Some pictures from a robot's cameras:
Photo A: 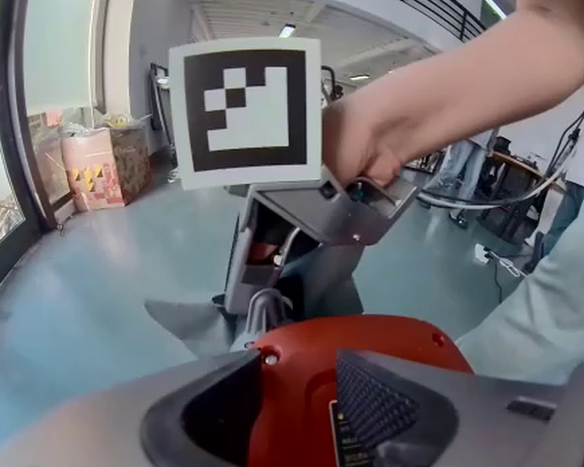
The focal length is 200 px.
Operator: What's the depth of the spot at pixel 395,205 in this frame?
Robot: 0.134 m
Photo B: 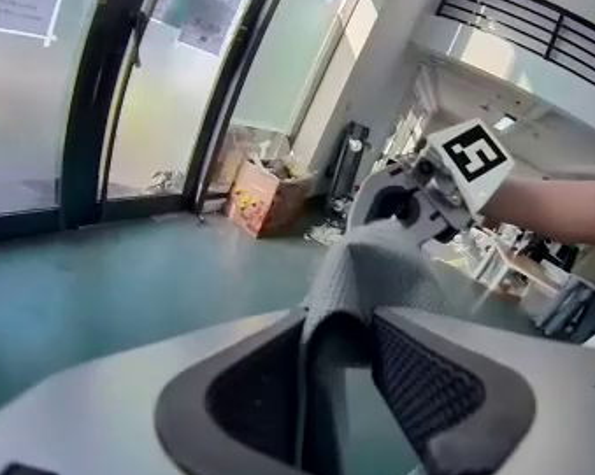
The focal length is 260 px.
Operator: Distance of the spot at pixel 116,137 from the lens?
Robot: 1.281 m
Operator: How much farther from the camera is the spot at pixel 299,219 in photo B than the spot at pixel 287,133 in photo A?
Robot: 2.694 m
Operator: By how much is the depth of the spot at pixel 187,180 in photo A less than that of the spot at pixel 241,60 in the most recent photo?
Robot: 1.434 m
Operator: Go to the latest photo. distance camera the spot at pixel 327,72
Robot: 2.210 m
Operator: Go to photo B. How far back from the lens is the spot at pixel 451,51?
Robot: 2.520 m
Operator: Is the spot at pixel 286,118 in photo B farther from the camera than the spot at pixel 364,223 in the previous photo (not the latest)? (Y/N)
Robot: Y
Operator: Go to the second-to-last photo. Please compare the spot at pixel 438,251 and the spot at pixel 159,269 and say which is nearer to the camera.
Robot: the spot at pixel 159,269
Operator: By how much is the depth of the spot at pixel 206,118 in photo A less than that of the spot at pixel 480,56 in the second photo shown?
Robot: 2.308 m
